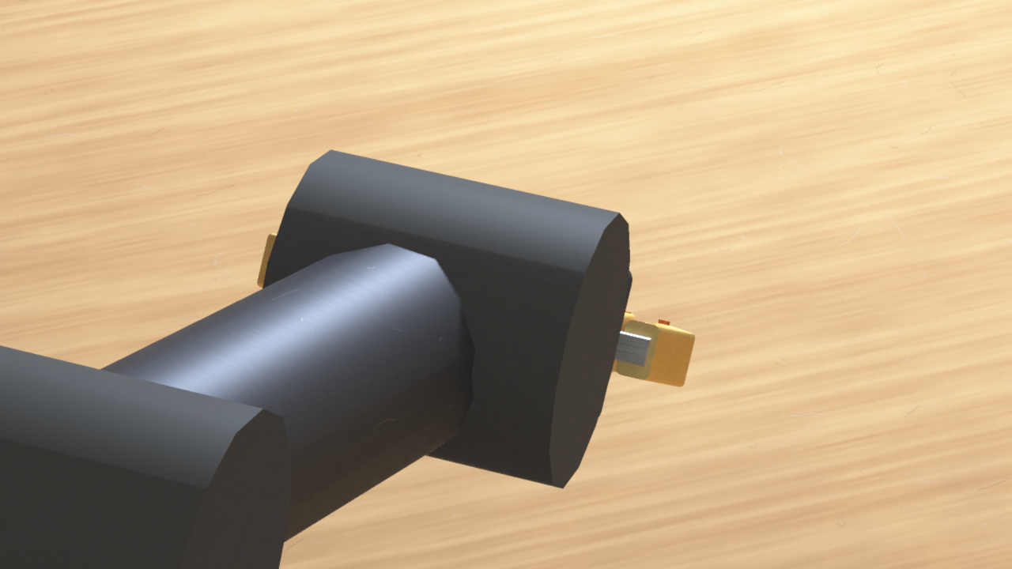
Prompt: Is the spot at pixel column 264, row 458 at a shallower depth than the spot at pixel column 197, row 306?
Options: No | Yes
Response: Yes

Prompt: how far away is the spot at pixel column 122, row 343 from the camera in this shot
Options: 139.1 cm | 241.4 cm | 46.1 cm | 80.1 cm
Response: 139.1 cm

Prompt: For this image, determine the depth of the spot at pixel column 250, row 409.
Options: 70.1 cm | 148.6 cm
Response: 70.1 cm

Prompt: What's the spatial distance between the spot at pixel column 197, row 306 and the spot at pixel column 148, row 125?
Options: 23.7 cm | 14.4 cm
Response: 14.4 cm

